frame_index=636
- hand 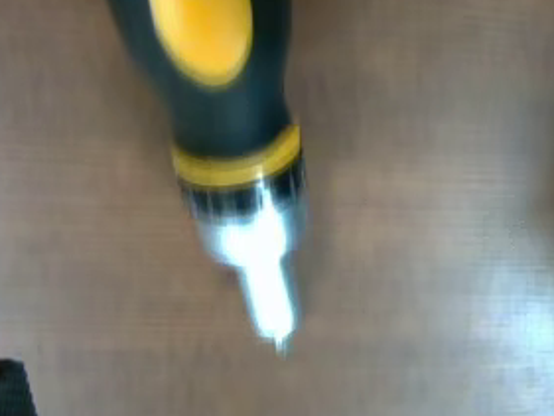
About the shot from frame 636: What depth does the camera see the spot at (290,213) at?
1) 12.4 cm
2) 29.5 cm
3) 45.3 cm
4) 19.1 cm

1

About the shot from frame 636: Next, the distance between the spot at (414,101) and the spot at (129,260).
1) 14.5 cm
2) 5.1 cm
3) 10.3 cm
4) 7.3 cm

4

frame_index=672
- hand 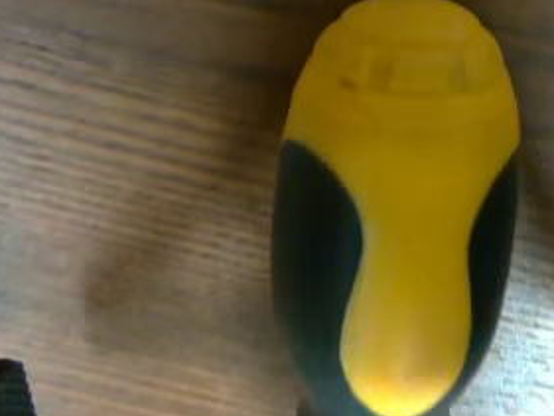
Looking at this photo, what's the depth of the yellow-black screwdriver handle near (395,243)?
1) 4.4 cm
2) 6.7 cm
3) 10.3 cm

2

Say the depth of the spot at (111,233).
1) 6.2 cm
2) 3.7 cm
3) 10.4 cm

3

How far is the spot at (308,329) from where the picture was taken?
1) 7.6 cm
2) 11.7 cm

1

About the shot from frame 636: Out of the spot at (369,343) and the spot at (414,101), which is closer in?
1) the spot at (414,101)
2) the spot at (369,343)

1

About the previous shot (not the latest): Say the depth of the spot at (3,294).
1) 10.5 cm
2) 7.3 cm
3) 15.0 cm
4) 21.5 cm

3

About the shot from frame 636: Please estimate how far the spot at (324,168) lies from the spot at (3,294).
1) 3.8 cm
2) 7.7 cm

2

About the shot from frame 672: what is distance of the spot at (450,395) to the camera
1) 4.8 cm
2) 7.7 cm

2

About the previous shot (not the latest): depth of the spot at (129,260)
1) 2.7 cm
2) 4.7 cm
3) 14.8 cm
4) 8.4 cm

3

